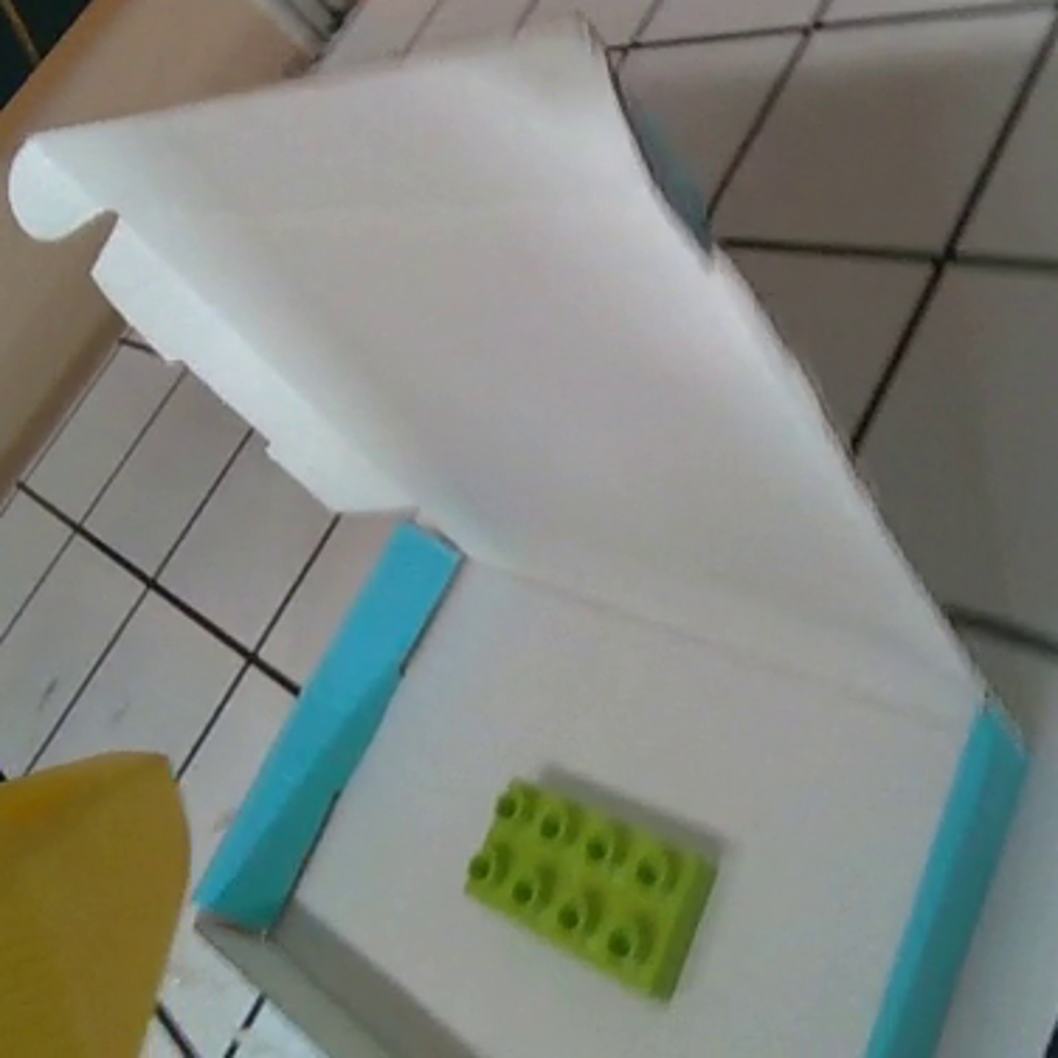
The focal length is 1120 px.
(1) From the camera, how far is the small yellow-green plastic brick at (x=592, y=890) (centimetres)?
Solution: ~26.4 cm
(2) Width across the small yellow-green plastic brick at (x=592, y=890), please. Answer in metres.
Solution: ~0.032 m
